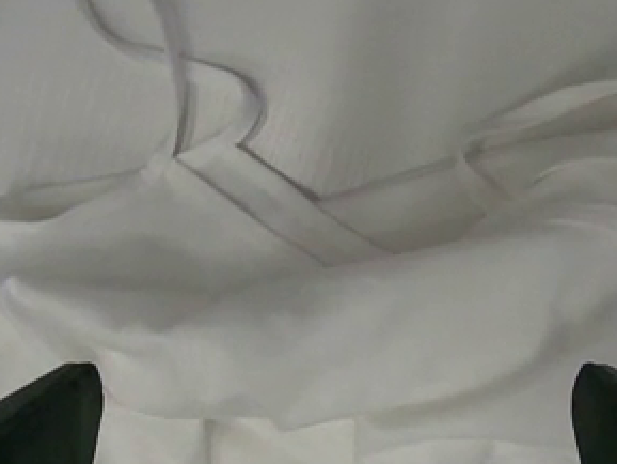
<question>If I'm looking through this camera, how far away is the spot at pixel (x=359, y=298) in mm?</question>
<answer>Somewhere near 252 millimeters.</answer>
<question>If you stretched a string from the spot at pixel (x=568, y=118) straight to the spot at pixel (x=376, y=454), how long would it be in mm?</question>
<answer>The distance is about 126 millimeters.</answer>
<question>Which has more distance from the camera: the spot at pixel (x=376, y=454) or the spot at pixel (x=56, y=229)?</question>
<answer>That's the spot at pixel (x=56, y=229).</answer>
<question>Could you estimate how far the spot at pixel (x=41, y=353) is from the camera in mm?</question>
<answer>I'd estimate 335 millimeters.</answer>
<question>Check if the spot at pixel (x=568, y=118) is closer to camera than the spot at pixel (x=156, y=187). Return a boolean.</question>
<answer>true</answer>
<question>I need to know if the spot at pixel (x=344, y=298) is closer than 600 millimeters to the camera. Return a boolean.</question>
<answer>true</answer>
